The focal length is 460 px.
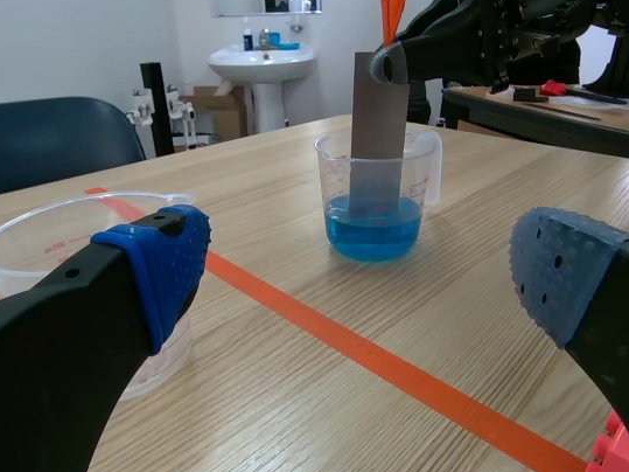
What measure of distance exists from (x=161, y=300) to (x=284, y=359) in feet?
0.566

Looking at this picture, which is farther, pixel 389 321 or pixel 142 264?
pixel 389 321

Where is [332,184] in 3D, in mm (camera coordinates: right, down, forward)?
(13, -39, 343)

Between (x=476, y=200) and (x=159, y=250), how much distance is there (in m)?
0.438

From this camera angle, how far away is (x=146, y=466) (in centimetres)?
20.0

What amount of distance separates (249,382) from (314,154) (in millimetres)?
450

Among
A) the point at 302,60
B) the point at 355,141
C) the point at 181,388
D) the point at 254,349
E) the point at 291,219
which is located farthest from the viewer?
the point at 302,60

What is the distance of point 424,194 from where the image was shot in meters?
0.356

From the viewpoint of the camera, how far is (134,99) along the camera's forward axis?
1860mm

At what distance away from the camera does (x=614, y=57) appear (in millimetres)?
1025

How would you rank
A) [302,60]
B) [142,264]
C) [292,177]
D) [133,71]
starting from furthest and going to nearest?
[302,60] > [133,71] > [292,177] > [142,264]

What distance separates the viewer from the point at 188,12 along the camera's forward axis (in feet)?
7.863

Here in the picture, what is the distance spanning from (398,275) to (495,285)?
69 millimetres

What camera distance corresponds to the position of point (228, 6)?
2.415 metres

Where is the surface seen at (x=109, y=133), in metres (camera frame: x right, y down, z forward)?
(-0.307, -0.153, 0.684)

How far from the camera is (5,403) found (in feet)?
0.205

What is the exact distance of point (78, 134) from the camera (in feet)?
2.200

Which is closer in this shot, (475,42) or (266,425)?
(266,425)

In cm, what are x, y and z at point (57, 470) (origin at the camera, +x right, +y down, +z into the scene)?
(-4.2, 3.8, 7.4)

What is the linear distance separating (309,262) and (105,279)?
286 millimetres

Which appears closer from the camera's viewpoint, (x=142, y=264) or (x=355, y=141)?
(x=142, y=264)

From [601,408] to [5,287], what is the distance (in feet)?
0.915

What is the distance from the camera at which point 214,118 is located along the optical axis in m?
2.589
